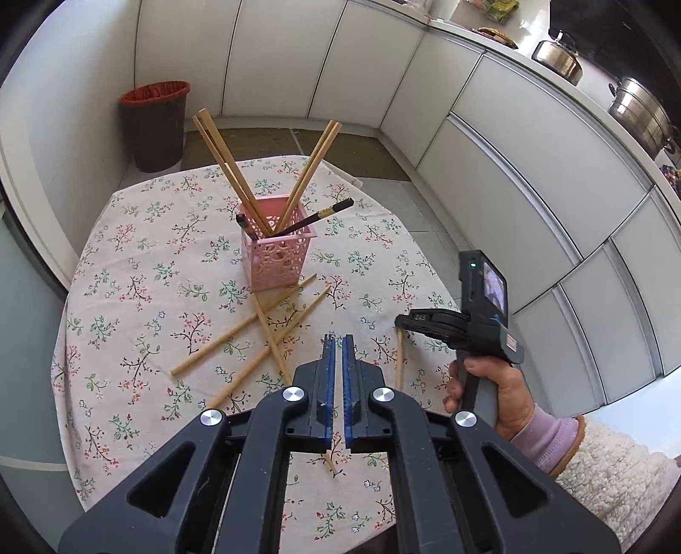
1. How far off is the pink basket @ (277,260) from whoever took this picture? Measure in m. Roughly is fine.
~0.30 m
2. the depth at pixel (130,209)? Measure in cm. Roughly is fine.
~34 cm
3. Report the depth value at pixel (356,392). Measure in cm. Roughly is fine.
~8 cm
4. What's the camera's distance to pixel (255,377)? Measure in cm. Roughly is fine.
~28 cm
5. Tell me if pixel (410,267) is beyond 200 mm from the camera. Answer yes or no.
yes
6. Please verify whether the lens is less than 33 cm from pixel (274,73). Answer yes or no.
no
